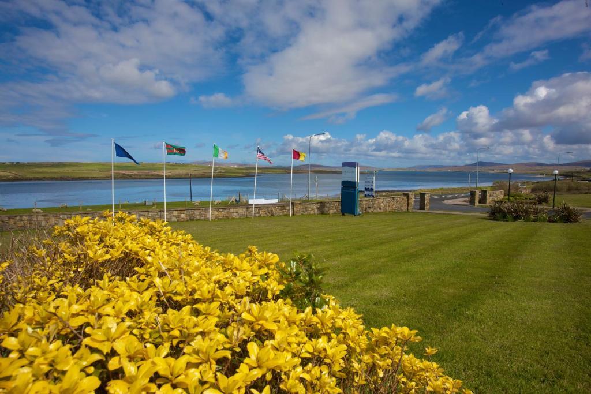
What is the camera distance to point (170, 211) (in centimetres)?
1788

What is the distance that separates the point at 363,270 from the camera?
735 cm

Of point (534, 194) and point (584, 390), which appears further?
point (534, 194)

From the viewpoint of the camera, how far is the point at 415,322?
4.77 metres

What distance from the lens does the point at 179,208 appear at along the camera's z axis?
1838 centimetres

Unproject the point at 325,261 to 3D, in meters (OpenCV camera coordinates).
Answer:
(0.75, 1.61, 7.79)

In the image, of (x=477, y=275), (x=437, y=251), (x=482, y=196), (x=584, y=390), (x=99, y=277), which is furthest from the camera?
(x=482, y=196)

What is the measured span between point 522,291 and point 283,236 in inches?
302

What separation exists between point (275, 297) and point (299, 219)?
51.8 feet

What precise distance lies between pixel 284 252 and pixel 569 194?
4323 cm

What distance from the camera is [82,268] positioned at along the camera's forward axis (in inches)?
101

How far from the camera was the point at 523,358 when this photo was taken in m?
3.90

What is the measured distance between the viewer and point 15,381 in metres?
0.90

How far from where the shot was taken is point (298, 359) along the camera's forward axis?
1.46 m

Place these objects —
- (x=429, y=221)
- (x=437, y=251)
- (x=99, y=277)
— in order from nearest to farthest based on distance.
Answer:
(x=99, y=277), (x=437, y=251), (x=429, y=221)

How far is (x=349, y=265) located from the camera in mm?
7754

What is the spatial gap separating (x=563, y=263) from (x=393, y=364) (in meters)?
8.31

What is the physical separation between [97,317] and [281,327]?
2.96 ft

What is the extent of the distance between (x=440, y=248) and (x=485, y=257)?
127 centimetres

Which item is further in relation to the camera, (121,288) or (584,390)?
(584,390)

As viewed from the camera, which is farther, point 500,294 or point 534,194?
point 534,194

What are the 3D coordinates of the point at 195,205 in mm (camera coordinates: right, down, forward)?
(-8865, 771, 27516)

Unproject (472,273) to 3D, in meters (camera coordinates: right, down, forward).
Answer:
(4.06, 1.76, 7.07)
